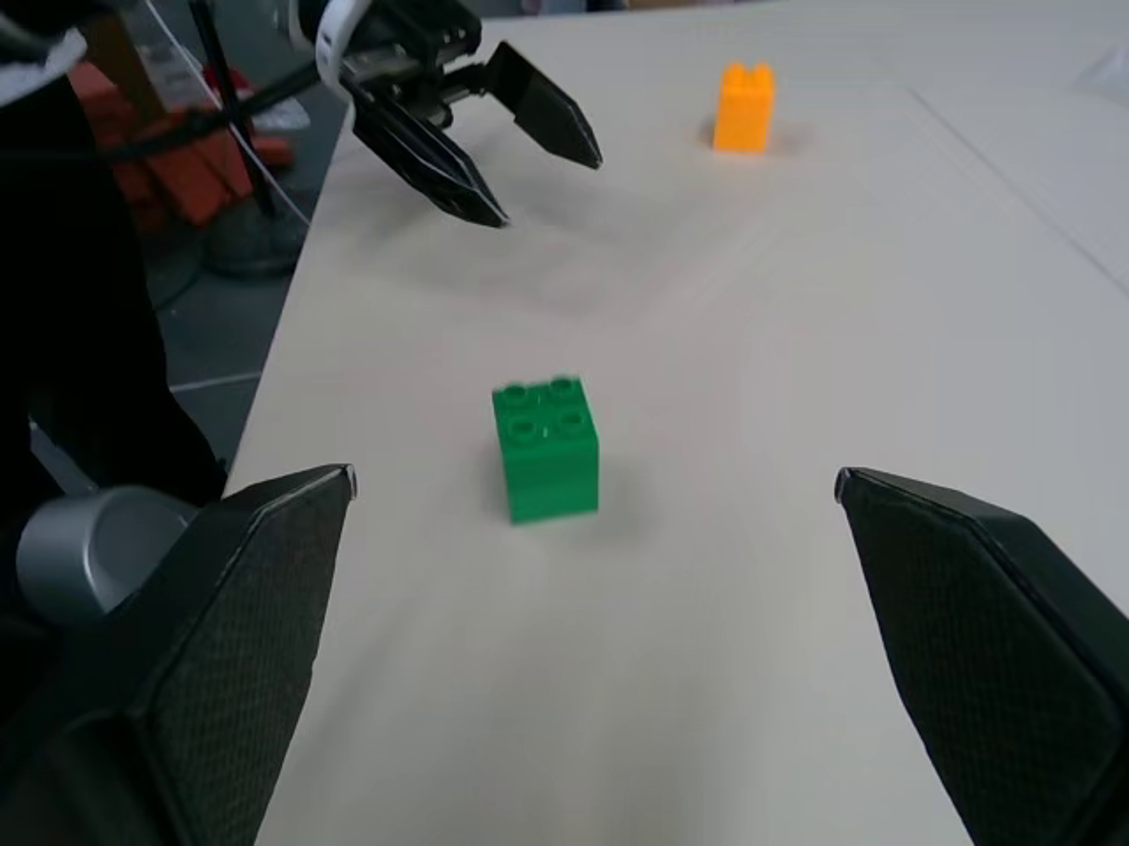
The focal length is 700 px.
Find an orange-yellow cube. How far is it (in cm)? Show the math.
Pixel: (747, 89)
Edges: (739, 151), (750, 71)
Size in the image = √((750 − 739)² + (151 − 71)²) = 81 px
Actual size ≈ 4.6 cm
Depth = focal length × actual size / size in the image = 700 × 4.6 / 81 = 39.8 cm
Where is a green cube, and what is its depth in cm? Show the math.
Pixel: (547, 430)
Edges: (539, 384), (560, 514)
Size in the image = √((560 − 539)² + (514 − 384)²) = 132 px
Actual size ≈ 4.4 cm
Depth = focal length × actual size / size in the image = 700 × 4.4 / 132 = 23.3 cm
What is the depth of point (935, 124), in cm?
44.8
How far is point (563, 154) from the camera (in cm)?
33.9
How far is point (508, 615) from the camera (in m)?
0.21
